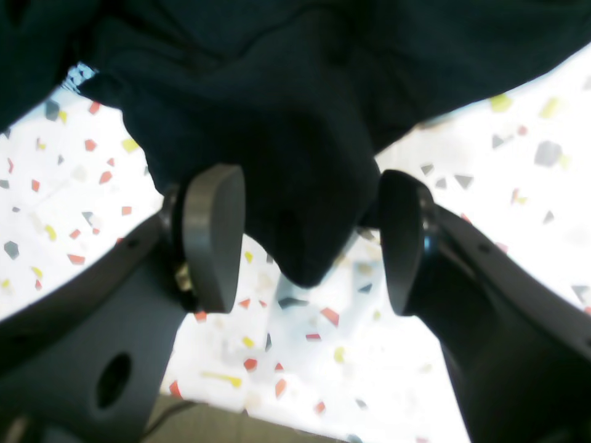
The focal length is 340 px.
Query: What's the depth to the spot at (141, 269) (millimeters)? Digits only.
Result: 76
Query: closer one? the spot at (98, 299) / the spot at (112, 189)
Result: spot at (98, 299)
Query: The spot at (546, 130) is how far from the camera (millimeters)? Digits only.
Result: 169
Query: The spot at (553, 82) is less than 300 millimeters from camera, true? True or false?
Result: True
